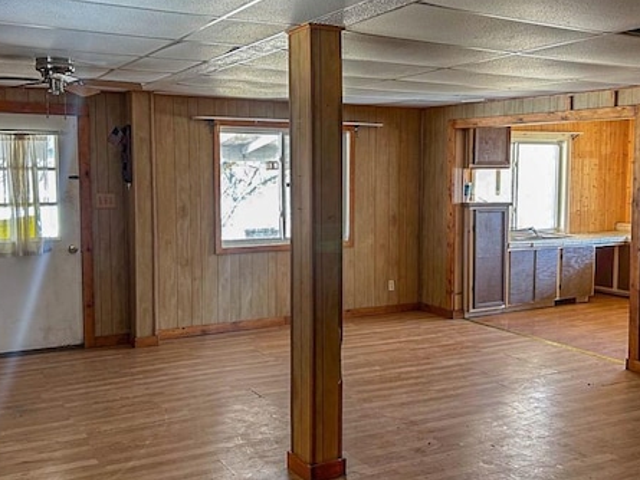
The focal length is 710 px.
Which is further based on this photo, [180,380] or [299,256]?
[180,380]

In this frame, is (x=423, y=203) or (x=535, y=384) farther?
(x=423, y=203)

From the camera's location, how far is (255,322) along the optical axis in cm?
704

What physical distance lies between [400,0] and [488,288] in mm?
5301

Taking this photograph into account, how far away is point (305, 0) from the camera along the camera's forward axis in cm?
290

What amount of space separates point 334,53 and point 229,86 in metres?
2.52

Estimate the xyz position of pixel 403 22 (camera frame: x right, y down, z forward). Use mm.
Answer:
(385, -1008, 3277)

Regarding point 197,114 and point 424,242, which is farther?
point 424,242

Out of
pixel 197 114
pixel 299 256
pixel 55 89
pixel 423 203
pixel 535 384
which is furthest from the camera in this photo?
pixel 423 203

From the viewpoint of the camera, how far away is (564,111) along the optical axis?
20.3 feet

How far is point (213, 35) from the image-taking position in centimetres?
359

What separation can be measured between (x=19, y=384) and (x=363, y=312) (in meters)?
3.67

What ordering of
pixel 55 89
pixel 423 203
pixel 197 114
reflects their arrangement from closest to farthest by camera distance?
pixel 55 89, pixel 197 114, pixel 423 203

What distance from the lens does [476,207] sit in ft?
24.7

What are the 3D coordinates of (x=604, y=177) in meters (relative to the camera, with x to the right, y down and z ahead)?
(3.72, -0.82, 9.35)

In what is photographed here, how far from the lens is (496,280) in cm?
781

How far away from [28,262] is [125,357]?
115 centimetres

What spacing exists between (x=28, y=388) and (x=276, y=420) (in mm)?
1937

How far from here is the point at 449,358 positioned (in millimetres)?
5987

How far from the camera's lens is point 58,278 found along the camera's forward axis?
6.05 metres

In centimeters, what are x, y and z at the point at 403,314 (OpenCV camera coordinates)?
(92, 81, 783)

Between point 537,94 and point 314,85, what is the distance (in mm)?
3576

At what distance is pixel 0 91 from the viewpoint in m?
5.71
